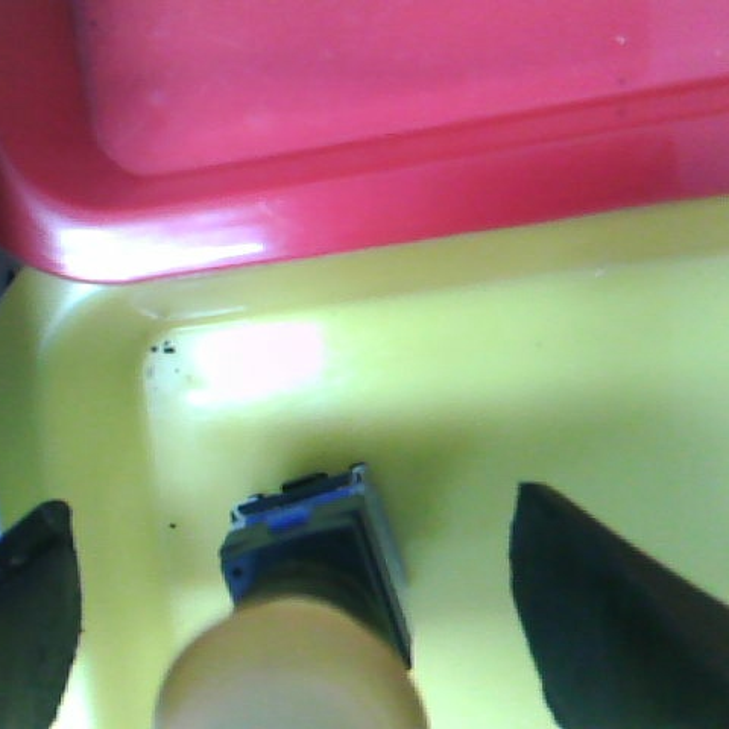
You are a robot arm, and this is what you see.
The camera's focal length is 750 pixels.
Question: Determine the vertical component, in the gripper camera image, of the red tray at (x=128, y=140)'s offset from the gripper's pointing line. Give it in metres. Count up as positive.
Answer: 0.055

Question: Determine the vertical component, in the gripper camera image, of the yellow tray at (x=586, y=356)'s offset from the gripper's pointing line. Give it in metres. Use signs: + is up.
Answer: 0.011

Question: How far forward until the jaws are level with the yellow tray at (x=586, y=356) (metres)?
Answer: 0.058

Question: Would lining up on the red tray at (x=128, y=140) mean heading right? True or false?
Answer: false

